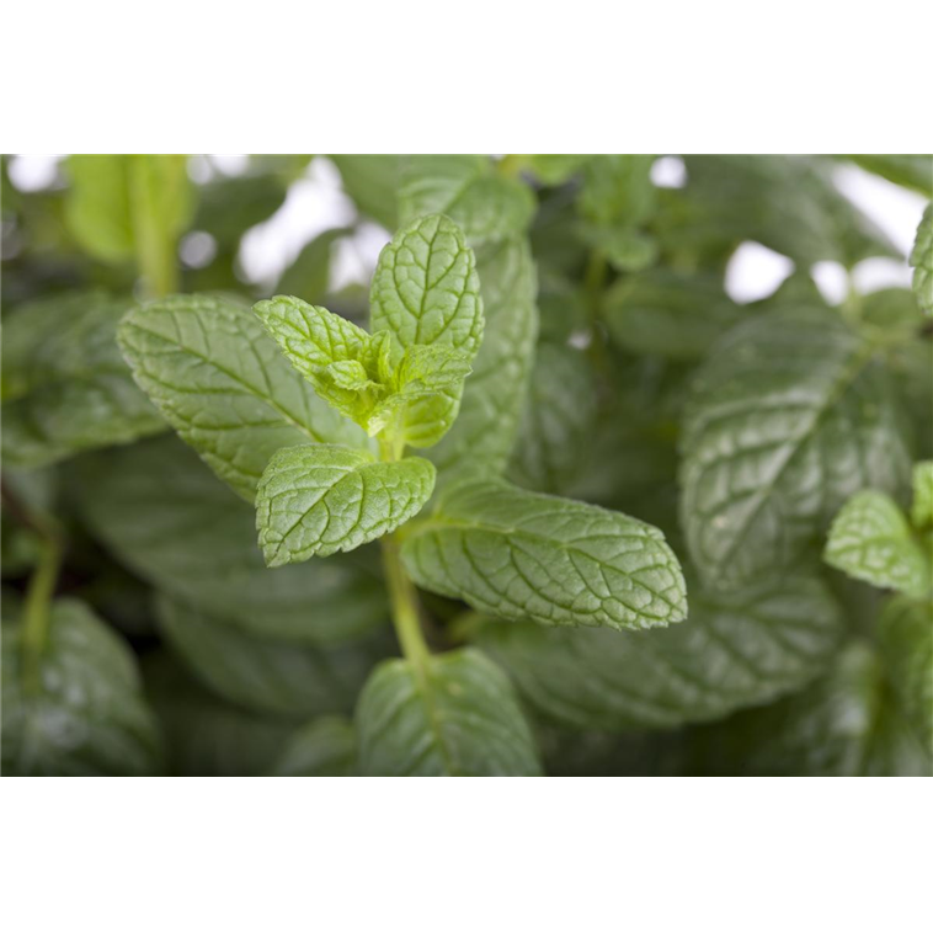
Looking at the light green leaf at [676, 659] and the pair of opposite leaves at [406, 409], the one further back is the light green leaf.
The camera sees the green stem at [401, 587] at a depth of 22.1 cm.
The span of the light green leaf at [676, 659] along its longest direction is 5.3 cm.
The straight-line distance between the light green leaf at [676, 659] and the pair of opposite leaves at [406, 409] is 6.6 cm.
